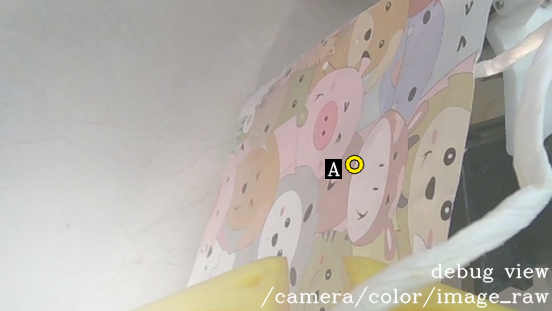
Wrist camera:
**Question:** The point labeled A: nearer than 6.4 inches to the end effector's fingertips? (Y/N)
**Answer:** Y

